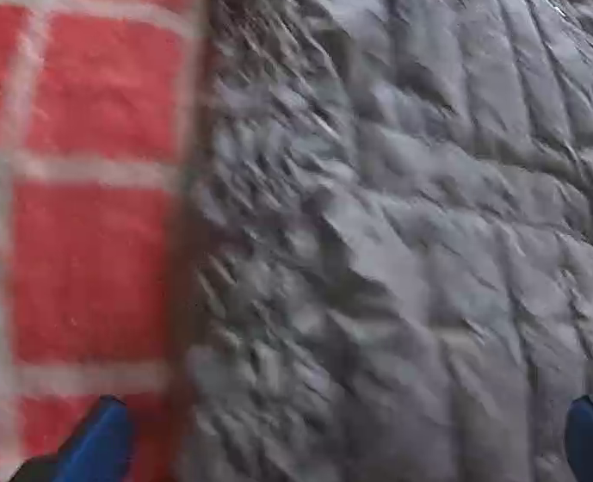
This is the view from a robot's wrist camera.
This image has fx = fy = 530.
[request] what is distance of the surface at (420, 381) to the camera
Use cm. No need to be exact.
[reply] The camera is 12 cm from the surface at (420, 381).
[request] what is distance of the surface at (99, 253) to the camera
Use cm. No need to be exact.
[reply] The camera is 11 cm from the surface at (99, 253).
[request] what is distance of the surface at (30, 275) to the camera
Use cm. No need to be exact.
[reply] The camera is 10 cm from the surface at (30, 275).
